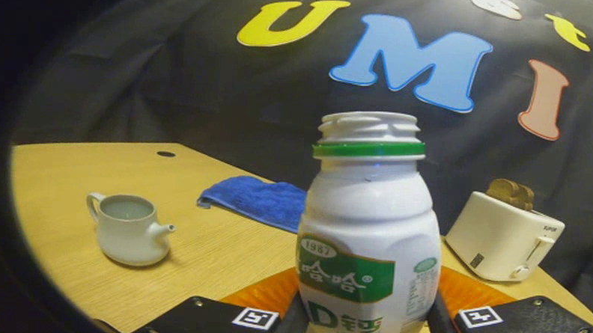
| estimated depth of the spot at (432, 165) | 17.7 in. |
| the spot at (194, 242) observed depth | 9.4 in. |
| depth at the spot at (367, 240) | 2.6 in. |
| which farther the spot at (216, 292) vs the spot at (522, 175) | The spot at (522, 175). |
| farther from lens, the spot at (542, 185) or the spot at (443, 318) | The spot at (542, 185). |
